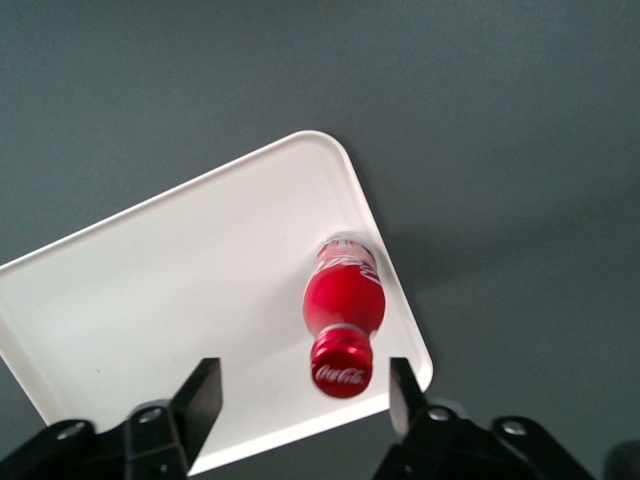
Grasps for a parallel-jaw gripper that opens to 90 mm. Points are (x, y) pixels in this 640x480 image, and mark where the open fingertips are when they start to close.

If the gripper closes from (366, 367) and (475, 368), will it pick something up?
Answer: No

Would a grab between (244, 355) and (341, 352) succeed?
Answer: No

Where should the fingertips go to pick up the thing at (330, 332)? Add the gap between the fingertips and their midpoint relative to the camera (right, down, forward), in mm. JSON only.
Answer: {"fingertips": [[290, 342], [390, 338]], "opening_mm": 48, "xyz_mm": [8, 49, 188]}

